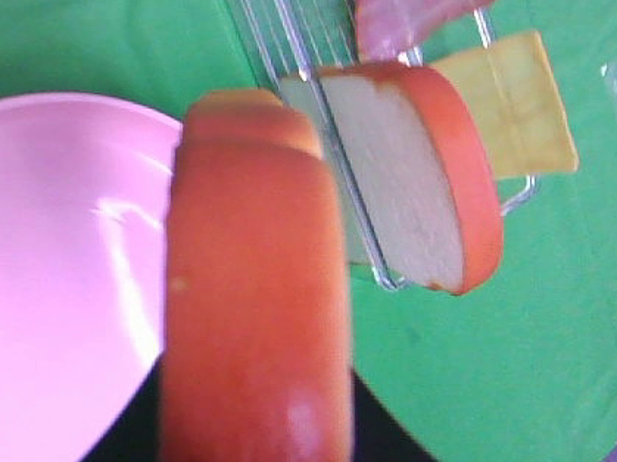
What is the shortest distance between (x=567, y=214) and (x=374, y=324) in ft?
0.640

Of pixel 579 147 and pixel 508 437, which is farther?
pixel 579 147

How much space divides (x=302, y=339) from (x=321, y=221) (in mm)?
13

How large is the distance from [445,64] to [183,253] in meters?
0.384

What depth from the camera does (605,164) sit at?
559 millimetres

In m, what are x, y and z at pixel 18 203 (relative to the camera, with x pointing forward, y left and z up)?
(0.283, 0.116, 0.011)

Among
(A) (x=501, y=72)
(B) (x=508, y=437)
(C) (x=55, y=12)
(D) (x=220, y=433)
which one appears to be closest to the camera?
(D) (x=220, y=433)

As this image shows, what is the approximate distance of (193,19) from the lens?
1.127 feet

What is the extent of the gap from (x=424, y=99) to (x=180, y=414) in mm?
216

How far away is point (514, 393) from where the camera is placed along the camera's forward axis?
0.486m

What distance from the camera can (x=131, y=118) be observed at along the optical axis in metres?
0.290

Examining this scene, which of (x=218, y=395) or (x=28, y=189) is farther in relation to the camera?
(x=28, y=189)

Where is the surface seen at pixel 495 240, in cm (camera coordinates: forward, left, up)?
(27.9, -6.9, -0.3)

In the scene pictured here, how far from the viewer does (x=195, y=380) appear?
0.069 m

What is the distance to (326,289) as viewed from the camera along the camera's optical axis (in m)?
0.074

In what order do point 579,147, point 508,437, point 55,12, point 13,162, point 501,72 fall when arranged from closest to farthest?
point 13,162 → point 55,12 → point 501,72 → point 508,437 → point 579,147

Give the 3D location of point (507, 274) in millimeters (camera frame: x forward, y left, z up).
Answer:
(485, -127, -28)

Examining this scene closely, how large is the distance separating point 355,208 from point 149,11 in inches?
5.23

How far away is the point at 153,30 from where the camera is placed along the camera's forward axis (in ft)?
1.083

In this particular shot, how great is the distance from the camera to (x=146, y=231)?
0.309 m

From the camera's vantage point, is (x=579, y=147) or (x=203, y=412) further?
(x=579, y=147)

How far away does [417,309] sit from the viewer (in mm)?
432

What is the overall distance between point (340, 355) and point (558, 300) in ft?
1.561
